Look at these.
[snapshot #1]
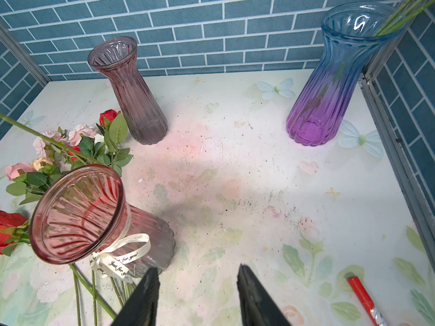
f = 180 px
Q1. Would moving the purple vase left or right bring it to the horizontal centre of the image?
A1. Left

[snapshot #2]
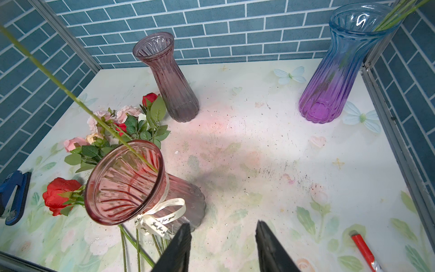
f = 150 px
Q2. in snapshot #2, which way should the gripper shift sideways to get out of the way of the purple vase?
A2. Left

